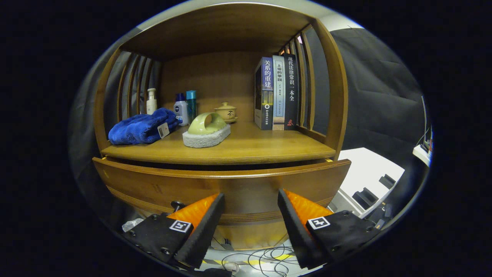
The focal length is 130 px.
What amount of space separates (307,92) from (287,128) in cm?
13.6

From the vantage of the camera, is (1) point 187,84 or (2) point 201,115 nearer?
(2) point 201,115

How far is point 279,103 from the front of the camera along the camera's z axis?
13.06 inches

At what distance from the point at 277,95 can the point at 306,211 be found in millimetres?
326

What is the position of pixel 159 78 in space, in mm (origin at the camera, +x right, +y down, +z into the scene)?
(-424, -354, 404)

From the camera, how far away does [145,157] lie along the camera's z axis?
166 mm

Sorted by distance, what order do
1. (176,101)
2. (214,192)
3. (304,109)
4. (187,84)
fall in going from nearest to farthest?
(214,192) < (304,109) < (176,101) < (187,84)

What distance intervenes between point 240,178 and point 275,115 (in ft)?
0.88

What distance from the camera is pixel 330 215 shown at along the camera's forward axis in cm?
6.4

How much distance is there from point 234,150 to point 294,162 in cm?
10.2

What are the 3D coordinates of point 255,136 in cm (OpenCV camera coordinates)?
(1.6, -1.8, 28.7)

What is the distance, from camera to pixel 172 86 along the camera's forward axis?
0.44 meters

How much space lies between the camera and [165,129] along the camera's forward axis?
0.29 meters

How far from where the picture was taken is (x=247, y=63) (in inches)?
17.48

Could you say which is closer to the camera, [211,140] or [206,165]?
[206,165]

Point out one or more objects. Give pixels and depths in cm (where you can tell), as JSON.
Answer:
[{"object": "countertop", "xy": [246, 148], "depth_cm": 21.4}, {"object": "blue towel", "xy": [142, 128], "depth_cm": 19.9}, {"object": "drawer", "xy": [220, 184]}]

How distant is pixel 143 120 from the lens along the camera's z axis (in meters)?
0.23

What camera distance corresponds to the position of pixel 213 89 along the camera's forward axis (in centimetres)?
47.7
